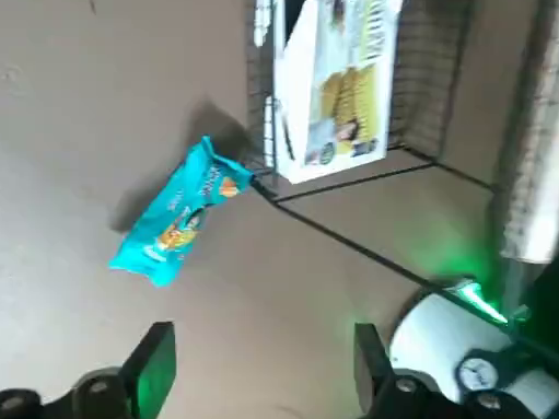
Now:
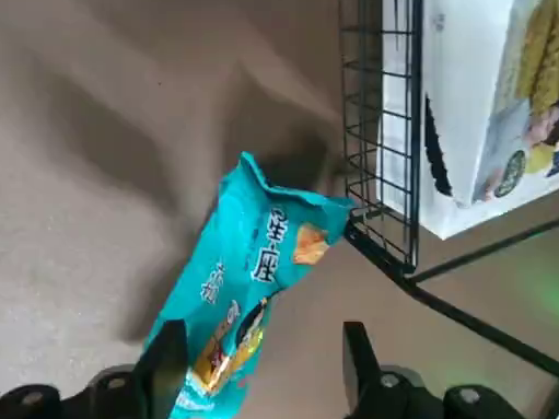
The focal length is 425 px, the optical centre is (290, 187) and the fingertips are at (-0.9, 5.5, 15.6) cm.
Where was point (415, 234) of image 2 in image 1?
[276, 178]
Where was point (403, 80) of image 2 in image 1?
[272, 107]
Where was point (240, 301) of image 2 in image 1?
[190, 205]
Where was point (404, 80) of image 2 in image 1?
[272, 107]
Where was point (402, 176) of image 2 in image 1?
[273, 151]
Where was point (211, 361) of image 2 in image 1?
[170, 233]
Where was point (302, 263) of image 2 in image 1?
[223, 195]
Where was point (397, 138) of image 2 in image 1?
[271, 133]
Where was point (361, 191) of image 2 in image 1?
[259, 160]
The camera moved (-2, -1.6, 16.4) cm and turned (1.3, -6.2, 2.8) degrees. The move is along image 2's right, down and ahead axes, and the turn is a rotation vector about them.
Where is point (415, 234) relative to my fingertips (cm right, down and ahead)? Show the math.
Same point in image 1: (276, 178)
Lens distortion: small
Without the rotation = (276, 178) rotated by (-1.3, 6.2, -2.8) degrees = (322, 187)
Shift in x = 322 - 415 = -93 px
Pixels from centre = 322 - 290 = 32 px
Depth = (focal length * move right - pixels from centre * move ahead) / shift = (425 * (-2) - 32 * 16.4) / (-93) = (-850 - 524.8) / (-93) = -1374.8 / (-93) = 14.8 cm
Right of the camera = (x - centre x) * depth / focal length = (415 - 290) * 14.8 / 425 = 4.4 cm
Down from the camera = (y - centre y) * depth / focal length = (234 - 187) * 14.8 / 425 = 1.6 cm
Offset = (right, down, depth) - fingertips = (4.4, 1.6, 14.8) - (-0.9, 5.5, 15.6) = (5.3, -3.9, -0.8) cm
Would the fingertips close on that exact spot? no
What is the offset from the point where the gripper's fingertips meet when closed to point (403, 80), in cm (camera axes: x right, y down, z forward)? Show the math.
Same point in image 1: (272, 107)
Lens distortion: small
Without the rotation = (272, 107) rotated by (-1.3, 6.2, -2.8) degrees = (314, 117)
Shift in x = 314 - 403 = -89 px
Pixels from centre = 314 - 290 = 24 px
Depth = (focal length * move right - pixels from centre * move ahead) / shift = (425 * (-2) - 24 * 16.4) / (-89) = (-850 - 393.6) / (-89) = -1243.6 / (-89) = 14.0 cm
Right of the camera = (x - centre x) * depth / focal length = (403 - 290) * 14.0 / 425 = 3.7 cm
Down from the camera = (y - centre y) * depth / focal length = (80 - 187) * 14.0 / 425 = -3.5 cm
Offset = (right, down, depth) - fingertips = (3.7, -3.5, 14.0) - (-0.9, 5.5, 15.6) = (4.6, -9.0, -1.6) cm
Would the fingertips close on that exact spot? no
